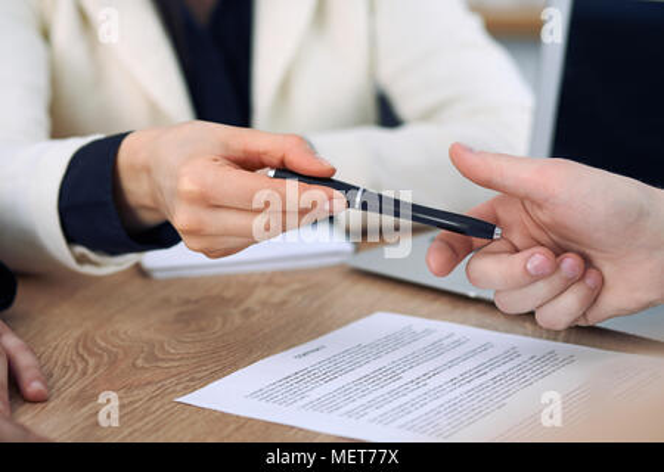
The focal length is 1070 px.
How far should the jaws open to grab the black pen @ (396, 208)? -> 0.9 centimeters
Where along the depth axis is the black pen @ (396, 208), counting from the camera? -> 60.3 centimeters
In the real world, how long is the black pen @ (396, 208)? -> 13.5 centimeters
